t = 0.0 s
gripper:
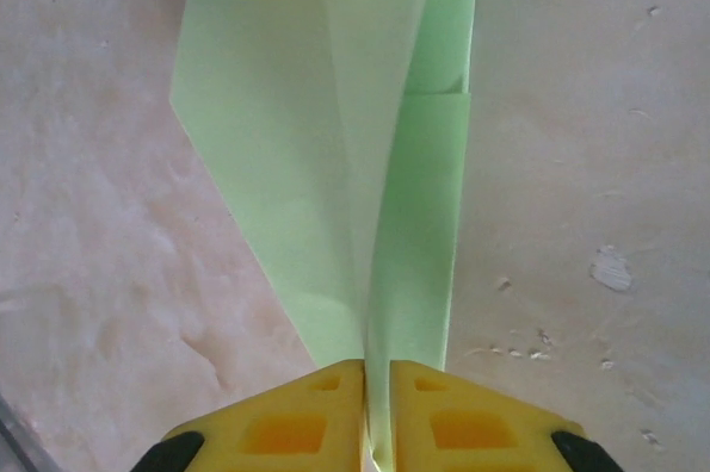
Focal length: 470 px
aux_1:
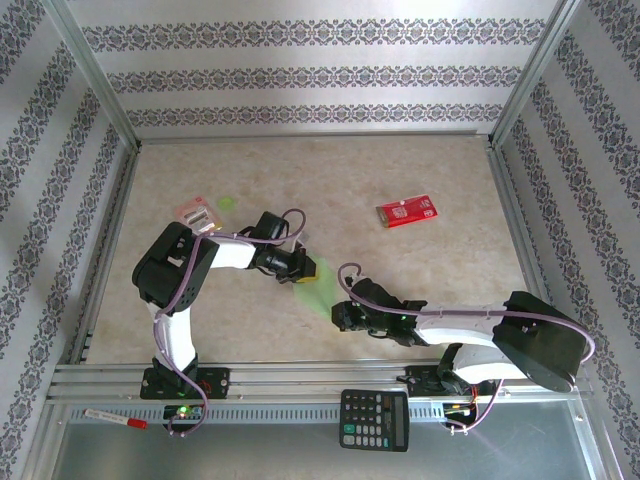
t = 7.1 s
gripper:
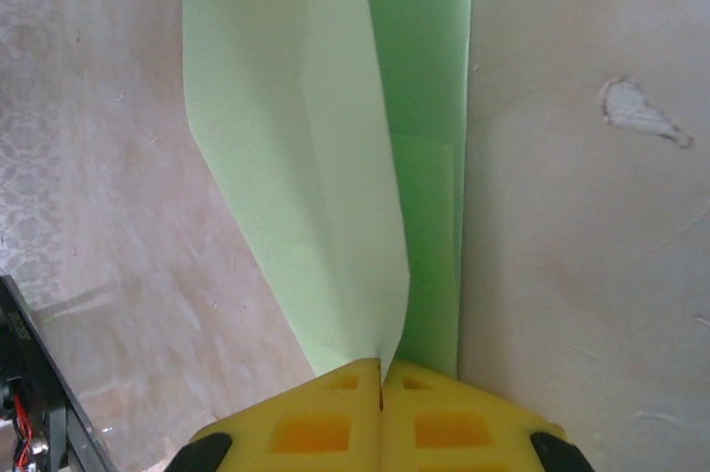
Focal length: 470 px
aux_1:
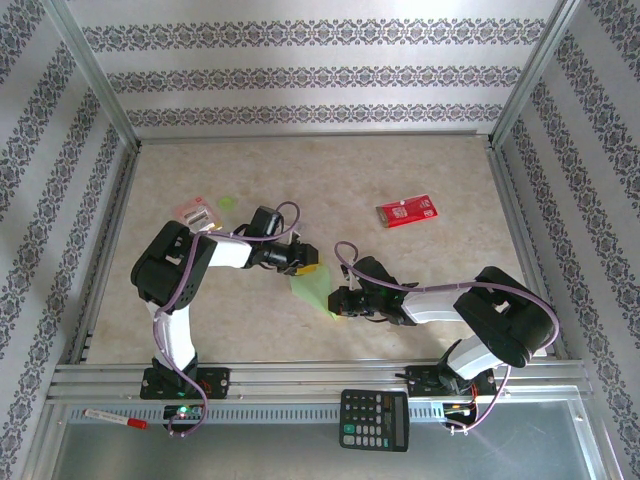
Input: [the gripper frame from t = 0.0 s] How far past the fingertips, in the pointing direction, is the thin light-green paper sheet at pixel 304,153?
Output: 5.0 centimetres
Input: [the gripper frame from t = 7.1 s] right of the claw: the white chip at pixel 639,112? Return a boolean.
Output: true
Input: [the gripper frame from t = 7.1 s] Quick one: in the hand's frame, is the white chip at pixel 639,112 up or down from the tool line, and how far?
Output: 5.7 centimetres up
